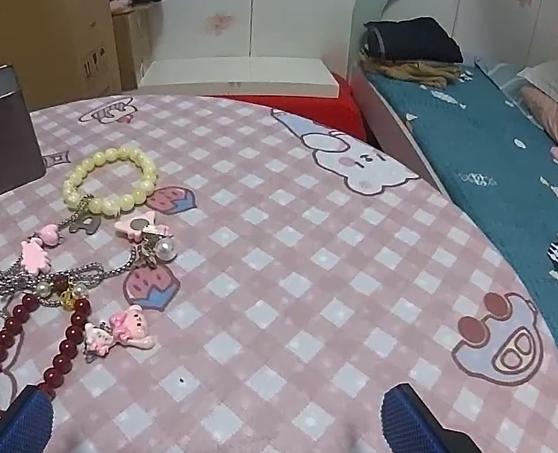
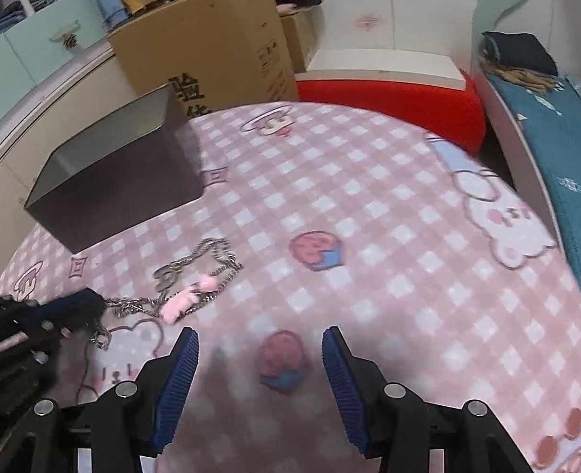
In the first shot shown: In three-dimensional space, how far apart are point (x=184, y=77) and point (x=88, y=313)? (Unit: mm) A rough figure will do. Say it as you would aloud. one thousand two hundred thirty-four millimetres
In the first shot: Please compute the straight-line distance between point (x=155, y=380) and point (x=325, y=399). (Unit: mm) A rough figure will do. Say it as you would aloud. sixty-seven millimetres
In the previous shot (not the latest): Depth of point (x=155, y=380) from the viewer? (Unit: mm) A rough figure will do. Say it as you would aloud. one hundred forty-eight millimetres
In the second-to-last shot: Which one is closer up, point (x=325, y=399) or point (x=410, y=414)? point (x=410, y=414)
